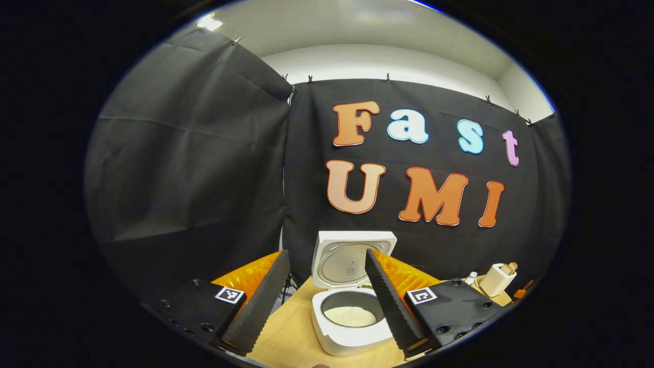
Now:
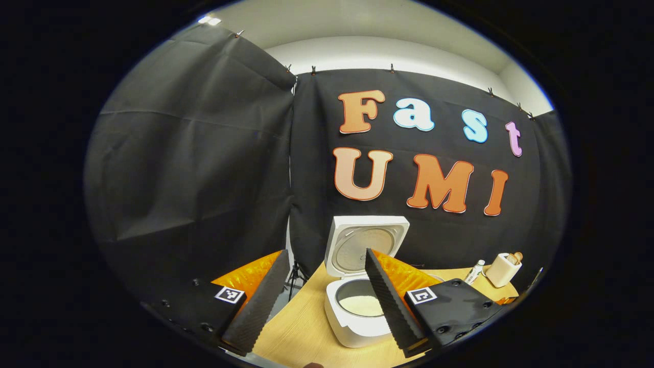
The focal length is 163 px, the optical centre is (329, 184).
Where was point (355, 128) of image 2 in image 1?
[348, 141]
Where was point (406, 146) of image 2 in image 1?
[400, 159]
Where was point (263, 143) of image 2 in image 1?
[257, 154]
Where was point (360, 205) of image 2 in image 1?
[352, 218]
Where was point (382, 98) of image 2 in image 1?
[376, 109]
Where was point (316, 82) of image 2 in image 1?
[312, 92]
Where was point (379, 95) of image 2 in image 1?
[373, 106]
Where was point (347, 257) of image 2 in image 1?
[333, 270]
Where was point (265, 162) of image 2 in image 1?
[259, 173]
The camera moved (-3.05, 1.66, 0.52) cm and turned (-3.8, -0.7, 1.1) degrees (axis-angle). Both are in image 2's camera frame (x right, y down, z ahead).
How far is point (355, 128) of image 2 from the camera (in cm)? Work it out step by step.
Same point in image 1: (348, 141)
Lens distortion: too large to triangulate
Depth ≈ 84.6 cm
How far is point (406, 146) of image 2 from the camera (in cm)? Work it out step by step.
Same point in image 1: (400, 159)
Lens distortion: too large to triangulate
Depth ≈ 74.7 cm
